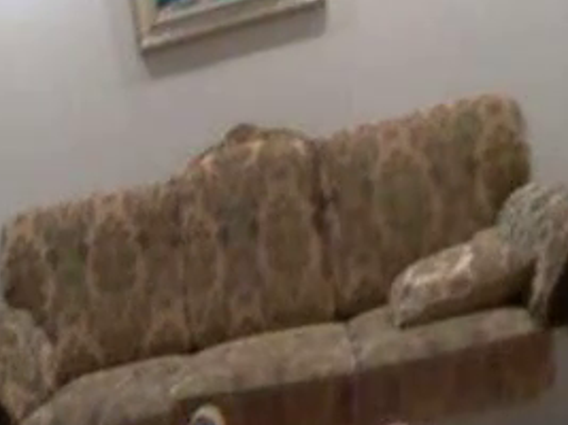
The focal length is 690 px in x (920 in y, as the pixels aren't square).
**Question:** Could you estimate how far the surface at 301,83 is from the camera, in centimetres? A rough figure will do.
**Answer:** 294 centimetres or so.

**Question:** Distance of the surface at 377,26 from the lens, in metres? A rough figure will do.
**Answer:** Close to 2.92 metres.

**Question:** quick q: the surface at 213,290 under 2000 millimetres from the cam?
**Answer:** No.

